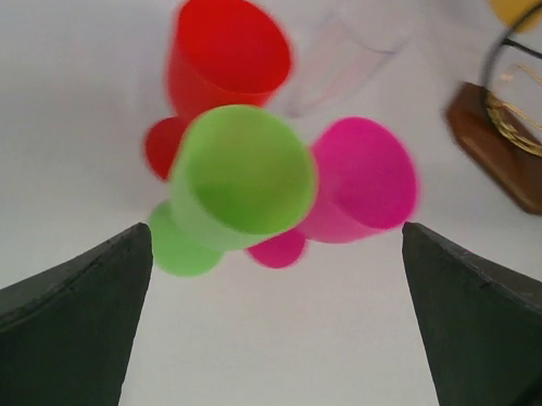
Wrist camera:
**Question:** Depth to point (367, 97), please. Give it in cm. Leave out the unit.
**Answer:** 54.2

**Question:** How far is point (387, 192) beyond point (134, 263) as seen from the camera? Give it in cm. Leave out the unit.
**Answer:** 17.7

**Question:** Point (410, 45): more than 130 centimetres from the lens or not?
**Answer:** no

